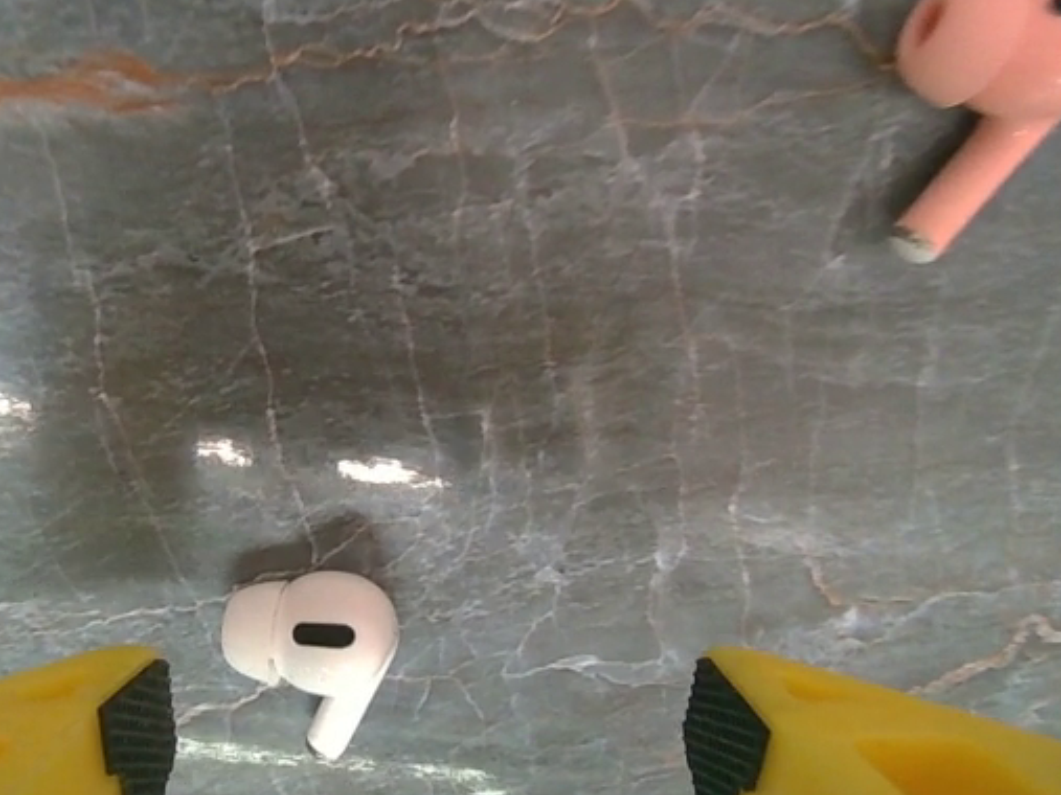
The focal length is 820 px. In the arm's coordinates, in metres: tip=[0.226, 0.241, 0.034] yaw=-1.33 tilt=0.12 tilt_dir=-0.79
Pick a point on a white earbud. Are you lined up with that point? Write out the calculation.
White earbud: at (308, 645)
Spot straight below the gripper: (413, 573)
Offset right in the picture ≈ -0.014 m
Offset up in the picture ≈ -0.001 m
Picture right, in the arm's axes = (cos(yaw), sin(yaw)) = (cos(-1.33), sin(-1.33)) = (0.238, -0.971)
Picture up, in the arm's axes = (-sin(yaw), cos(yaw)) = (0.971, 0.238)
Move = offset right × picture right + offset up × picture up = -0.014 × (0.238, -0.971) + (-0.001) × (0.971, 0.238) = (-0.004, 0.013) m
Goal = tip + move = (0.226, 0.241) + (-0.004, 0.013) = (0.222, 0.254) m
Length of the move = √((-0.004)² + 0.013²) = 0.014 m
Lined up (within 0.02 m)? 0.014 < 0.02, so yes
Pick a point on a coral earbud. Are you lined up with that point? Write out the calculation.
Coral earbud: at (995, 80)
Spot straight below the gripper: (413, 573)
Offset right in the picture ≈ 0.062 m
Offset up in the picture ≈ 0.064 m
Picture right, in the arm's axes = (cos(yaw), sin(yaw)) = (cos(-1.33), sin(-1.33)) = (0.238, -0.971)
Picture up, in the arm's axes = (-sin(yaw), cos(yaw)) = (0.971, 0.238)
Move = offset right × picture right + offset up × picture up = 0.062 × (0.238, -0.971) + 0.064 × (0.971, 0.238) = (0.077, -0.045) m
Goal = tip + move = (0.226, 0.241) + (0.077, -0.045) = (0.303, 0.196) m
Length of the move = √(0.077² + (-0.045)²) = 0.089 m
Lined up (within 0.02 m)? 0.089 ≥ 0.02, so no
